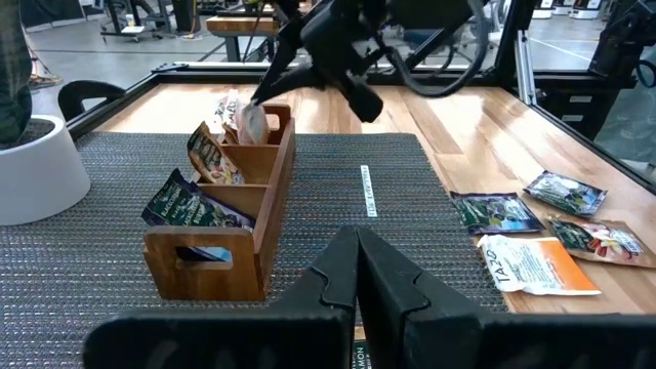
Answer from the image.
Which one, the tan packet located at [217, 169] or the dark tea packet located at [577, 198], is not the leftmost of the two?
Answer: The dark tea packet
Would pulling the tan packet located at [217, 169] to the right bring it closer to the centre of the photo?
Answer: Yes
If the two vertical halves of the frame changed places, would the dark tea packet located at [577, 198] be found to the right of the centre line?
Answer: No
